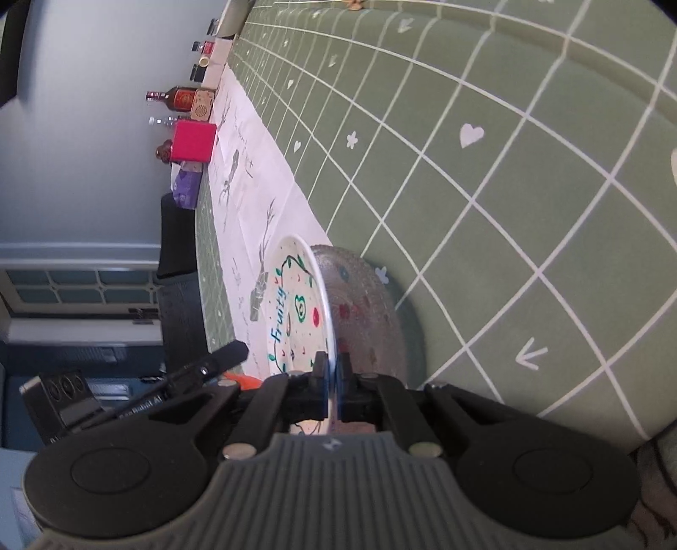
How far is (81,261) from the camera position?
122.1cm

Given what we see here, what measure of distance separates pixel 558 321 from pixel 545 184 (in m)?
0.055

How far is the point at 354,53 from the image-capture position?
0.705 feet

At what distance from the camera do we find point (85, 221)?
1111 mm

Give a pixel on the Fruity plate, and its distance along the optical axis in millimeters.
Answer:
(296, 305), 189 millimeters

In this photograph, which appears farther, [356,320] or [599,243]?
[356,320]

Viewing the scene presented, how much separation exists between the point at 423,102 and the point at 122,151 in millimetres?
1273

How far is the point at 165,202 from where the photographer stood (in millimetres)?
1050

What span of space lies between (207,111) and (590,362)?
116.4cm

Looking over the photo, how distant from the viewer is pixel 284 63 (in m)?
0.354

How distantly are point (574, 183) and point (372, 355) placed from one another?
113 mm

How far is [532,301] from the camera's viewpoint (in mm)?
112

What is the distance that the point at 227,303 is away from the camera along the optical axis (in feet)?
1.768

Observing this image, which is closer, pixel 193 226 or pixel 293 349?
pixel 293 349

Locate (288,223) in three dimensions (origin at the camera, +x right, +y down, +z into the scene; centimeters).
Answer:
(-4.6, -6.2, 31.4)

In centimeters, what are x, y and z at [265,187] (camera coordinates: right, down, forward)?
(-8.4, -12.1, 37.6)

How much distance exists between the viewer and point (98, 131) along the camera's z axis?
85.5 centimetres

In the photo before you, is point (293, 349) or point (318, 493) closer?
point (318, 493)
